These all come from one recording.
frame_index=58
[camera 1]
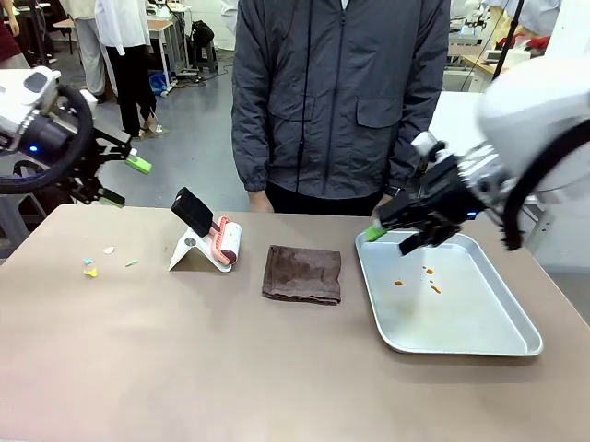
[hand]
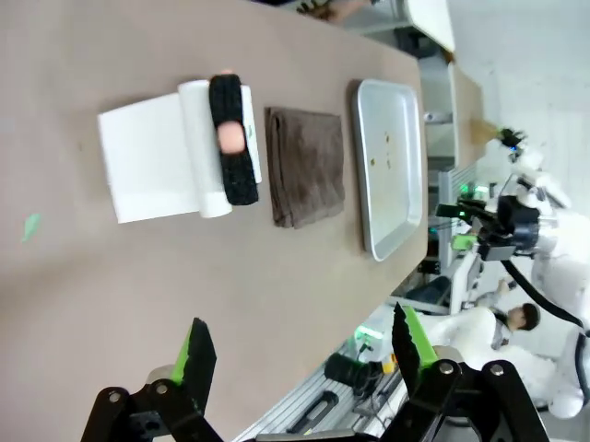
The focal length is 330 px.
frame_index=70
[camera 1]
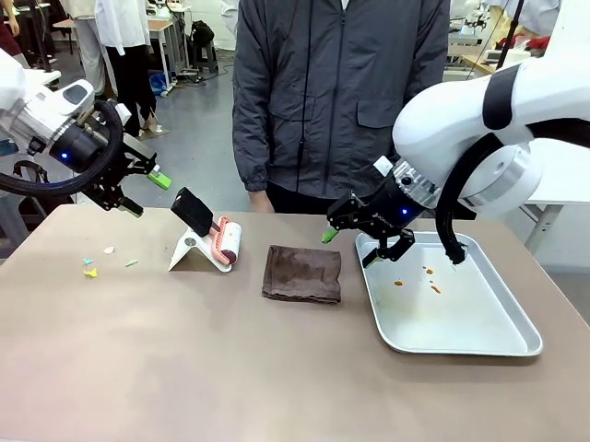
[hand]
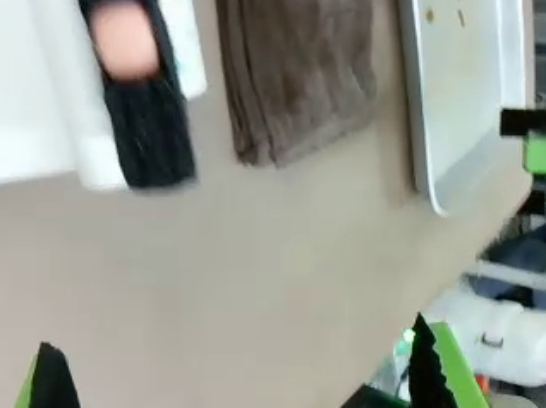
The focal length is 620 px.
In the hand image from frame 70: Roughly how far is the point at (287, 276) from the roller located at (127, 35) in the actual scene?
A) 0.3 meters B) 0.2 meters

A) 0.3 meters

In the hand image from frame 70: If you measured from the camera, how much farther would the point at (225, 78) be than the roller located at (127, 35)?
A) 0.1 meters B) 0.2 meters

B) 0.2 meters

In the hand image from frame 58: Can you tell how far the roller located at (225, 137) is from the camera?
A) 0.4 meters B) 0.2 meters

B) 0.2 meters

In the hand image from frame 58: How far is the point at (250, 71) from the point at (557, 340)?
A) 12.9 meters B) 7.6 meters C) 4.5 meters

C) 4.5 meters

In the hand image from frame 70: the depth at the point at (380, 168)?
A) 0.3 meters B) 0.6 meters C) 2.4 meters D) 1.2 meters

B) 0.6 meters

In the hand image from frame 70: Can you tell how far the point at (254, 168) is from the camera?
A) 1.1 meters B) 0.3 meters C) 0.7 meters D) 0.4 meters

D) 0.4 meters

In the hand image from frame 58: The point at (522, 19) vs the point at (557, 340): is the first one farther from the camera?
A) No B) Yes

A) No

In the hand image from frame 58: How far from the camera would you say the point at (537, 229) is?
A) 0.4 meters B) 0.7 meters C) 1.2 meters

A) 0.4 meters

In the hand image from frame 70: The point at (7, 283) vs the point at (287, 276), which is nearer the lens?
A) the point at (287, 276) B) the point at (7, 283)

B) the point at (7, 283)

